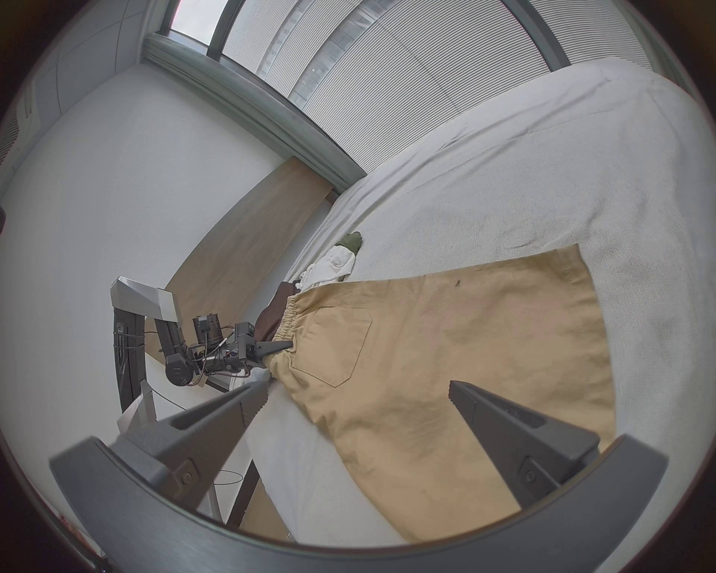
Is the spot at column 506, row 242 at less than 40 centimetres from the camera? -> yes
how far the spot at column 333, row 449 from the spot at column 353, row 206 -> 83.8 centimetres
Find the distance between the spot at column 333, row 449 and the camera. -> 20.7 centimetres
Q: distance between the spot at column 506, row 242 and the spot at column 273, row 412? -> 52.0 centimetres
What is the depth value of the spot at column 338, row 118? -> 99.4 centimetres
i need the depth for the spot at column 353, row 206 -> 82.1 centimetres
